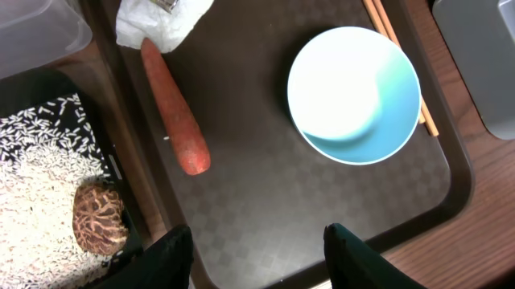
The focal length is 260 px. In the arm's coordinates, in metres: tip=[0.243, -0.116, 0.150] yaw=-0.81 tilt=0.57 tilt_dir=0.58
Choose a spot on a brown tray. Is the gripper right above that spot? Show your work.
Brown tray: pixel (256, 207)
Where the gripper would land: (238, 196)
Error right in the picture ≈ 0.017 m
Error up in the picture ≈ -0.010 m
Picture right, in the arm's axes = (cos(yaw), sin(yaw)) = (cos(-0.81), sin(-0.81)) = (0.689, -0.724)
Picture up, in the arm's axes = (-sin(yaw), cos(yaw)) = (0.724, 0.689)
Move = error right × picture right + error up × picture up = 0.017 × (0.689, -0.724) + (-0.010) × (0.724, 0.689) = (0.004, -0.019) m
New position = tip + move = (0.243, -0.116) + (0.004, -0.019) = (0.247, -0.135) m
Length of the move = √(0.004² + (-0.019)²) = 0.019 m
Lined up (within 0.02 m)? 0.019 < 0.02, so yes
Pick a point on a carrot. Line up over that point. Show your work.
Carrot: pixel (183, 129)
Where the gripper would land: (238, 196)
Error right in the picture ≈ -0.050 m
Error up in the picture ≈ 0.059 m
Picture right, in the arm's axes = (cos(yaw), sin(yaw)) = (cos(-0.81), sin(-0.81)) = (0.689, -0.724)
Picture up, in the arm's axes = (-sin(yaw), cos(yaw)) = (0.724, 0.689)
Move = error right × picture right + error up × picture up = -0.050 × (0.689, -0.724) + 0.059 × (0.724, 0.689) = (0.008, 0.077) m
New position = tip + move = (0.243, -0.116) + (0.008, 0.077) = (0.251, -0.039) m
Length of the move = √(0.008² + 0.077²) = 0.077 m
Already lined up (within 0.02 m)? 0.077 ≥ 0.02, so no
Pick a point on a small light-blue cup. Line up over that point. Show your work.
Small light-blue cup: pixel (324, 73)
Where the gripper would land: (238, 196)
Error right in the picture ≈ 0.083 m
Error up in the picture ≈ 0.124 m
Picture right, in the arm's axes = (cos(yaw), sin(yaw)) = (cos(-0.81), sin(-0.81)) = (0.689, -0.724)
Picture up, in the arm's axes = (-sin(yaw), cos(yaw)) = (0.724, 0.689)
Move = error right × picture right + error up × picture up = 0.083 × (0.689, -0.724) + 0.124 × (0.724, 0.689) = (0.147, 0.025) m
New position = tip + move = (0.243, -0.116) + (0.147, 0.025) = (0.390, -0.091) m
Length of the move = √(0.147² + 0.025²) = 0.149 m
Already lined up (within 0.02 m)? 0.149 ≥ 0.02, so no
